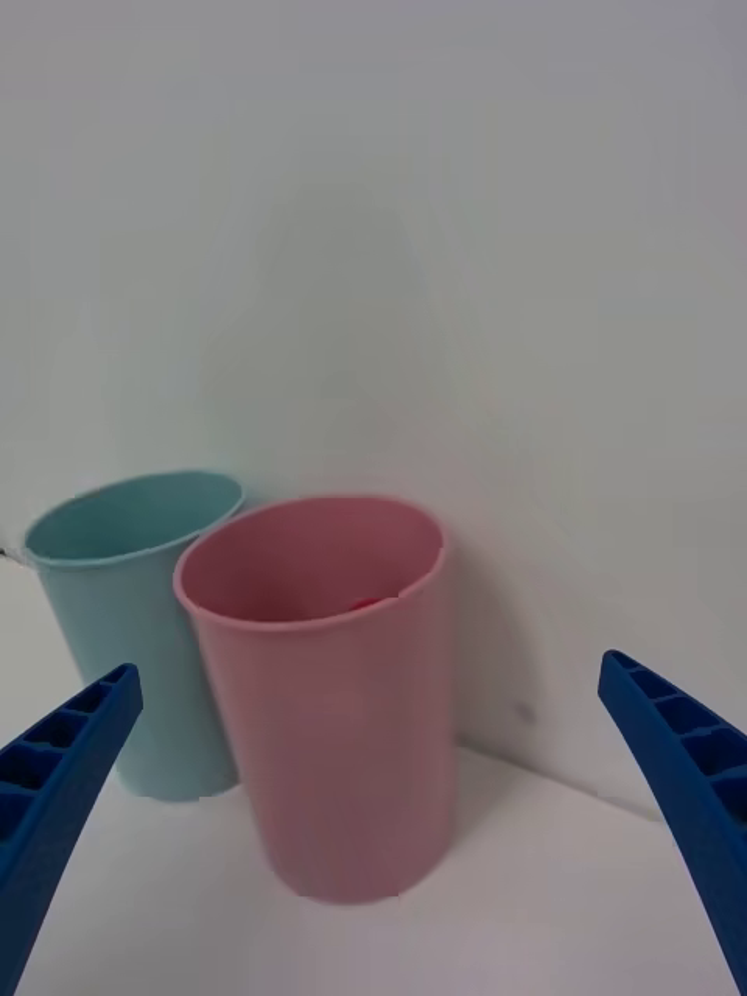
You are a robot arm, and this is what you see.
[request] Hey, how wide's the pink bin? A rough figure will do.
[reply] 6 inches
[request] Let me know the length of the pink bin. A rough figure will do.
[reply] 11 inches
